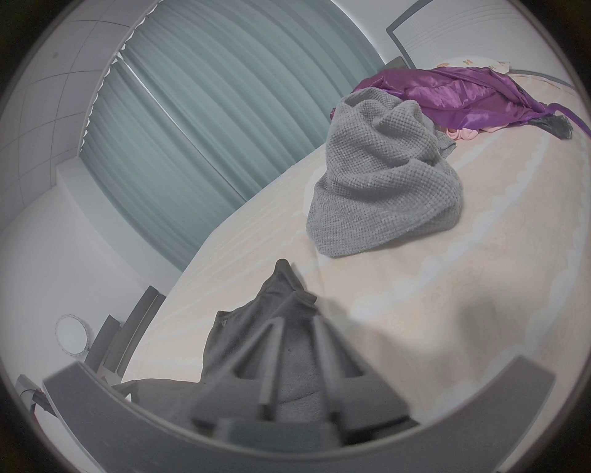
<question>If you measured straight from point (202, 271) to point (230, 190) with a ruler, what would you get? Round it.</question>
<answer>approx. 107cm</answer>
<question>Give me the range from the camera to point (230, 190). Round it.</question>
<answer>approx. 137cm</answer>
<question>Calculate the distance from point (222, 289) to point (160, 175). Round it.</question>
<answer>approx. 174cm</answer>
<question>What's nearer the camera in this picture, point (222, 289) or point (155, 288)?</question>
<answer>point (222, 289)</answer>
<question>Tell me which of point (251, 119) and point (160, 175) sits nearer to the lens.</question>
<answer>point (251, 119)</answer>
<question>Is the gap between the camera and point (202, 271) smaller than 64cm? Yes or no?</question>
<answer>yes</answer>
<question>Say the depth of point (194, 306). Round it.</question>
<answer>approx. 31cm</answer>
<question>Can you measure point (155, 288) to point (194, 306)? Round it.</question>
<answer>approx. 222cm</answer>
